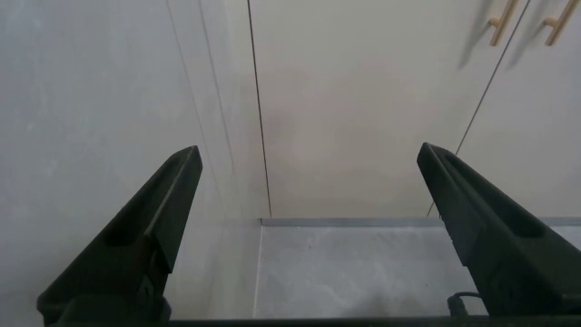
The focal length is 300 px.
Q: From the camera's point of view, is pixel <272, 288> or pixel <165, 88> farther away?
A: Pixel <272, 288>
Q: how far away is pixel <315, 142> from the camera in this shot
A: Around 57.4 centimeters
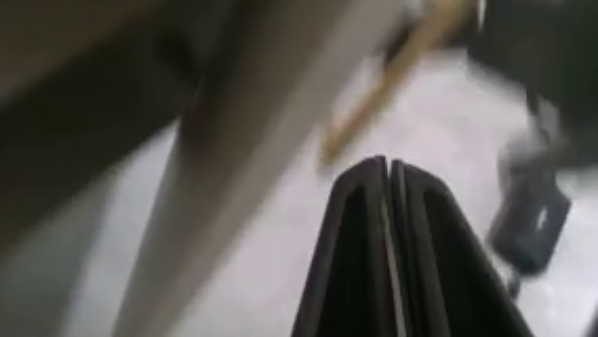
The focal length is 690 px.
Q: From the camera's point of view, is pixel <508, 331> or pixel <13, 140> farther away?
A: Pixel <13, 140>
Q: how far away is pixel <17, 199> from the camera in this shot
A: Around 72.7 centimeters
